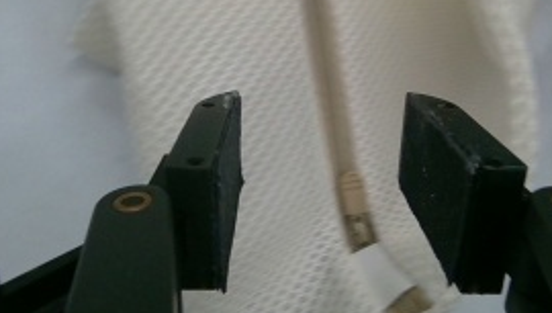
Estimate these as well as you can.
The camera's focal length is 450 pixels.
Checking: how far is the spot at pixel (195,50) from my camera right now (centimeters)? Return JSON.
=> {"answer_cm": 16.7}
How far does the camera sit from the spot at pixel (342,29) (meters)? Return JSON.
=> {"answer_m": 0.188}
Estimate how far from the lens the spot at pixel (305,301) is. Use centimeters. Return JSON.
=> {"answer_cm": 16.3}
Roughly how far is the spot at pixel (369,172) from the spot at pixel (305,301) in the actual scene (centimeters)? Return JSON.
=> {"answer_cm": 5.7}
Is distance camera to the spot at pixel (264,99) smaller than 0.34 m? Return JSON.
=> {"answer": true}
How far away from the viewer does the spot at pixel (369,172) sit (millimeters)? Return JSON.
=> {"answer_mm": 185}
